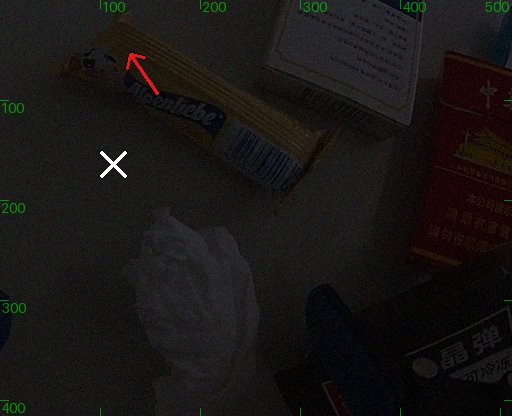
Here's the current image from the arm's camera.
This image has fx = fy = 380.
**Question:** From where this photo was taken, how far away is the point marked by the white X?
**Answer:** 5.4 inches.

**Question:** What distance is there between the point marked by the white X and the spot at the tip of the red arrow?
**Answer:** 1.8 inches.

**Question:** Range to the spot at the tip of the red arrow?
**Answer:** 4.4 inches.

